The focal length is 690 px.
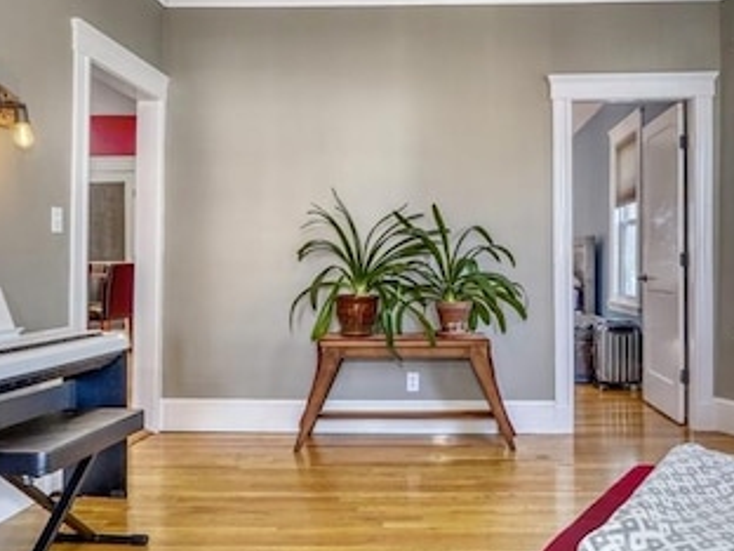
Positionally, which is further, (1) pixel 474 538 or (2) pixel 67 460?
(1) pixel 474 538

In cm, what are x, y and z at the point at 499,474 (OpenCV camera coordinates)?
(61, 89, 313)

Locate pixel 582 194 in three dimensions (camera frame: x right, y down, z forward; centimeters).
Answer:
(225, -85, 695)

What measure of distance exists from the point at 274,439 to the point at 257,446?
165 millimetres

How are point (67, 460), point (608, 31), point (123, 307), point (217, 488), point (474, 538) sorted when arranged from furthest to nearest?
point (123, 307)
point (608, 31)
point (217, 488)
point (474, 538)
point (67, 460)

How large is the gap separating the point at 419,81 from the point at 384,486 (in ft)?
7.23

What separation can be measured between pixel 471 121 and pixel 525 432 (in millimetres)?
1780

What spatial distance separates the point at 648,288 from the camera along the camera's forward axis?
14.6 ft

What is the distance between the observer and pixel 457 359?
3715 millimetres

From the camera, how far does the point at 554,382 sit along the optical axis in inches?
152

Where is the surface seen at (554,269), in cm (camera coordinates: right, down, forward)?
(107, -4, 383)

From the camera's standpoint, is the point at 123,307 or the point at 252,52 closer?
the point at 252,52

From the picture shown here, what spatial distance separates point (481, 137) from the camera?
387cm

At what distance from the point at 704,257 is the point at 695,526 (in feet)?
9.37

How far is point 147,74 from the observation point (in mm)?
3733

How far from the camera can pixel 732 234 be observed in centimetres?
365

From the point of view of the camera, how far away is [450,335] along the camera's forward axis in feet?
11.7

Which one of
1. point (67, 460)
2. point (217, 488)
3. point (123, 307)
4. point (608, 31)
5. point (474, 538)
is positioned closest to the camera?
point (67, 460)

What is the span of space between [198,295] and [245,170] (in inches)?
30.1

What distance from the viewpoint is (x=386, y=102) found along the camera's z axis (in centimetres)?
391

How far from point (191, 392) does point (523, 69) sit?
2.64 m

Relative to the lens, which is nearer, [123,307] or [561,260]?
[561,260]

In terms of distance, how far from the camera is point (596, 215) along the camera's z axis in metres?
6.65
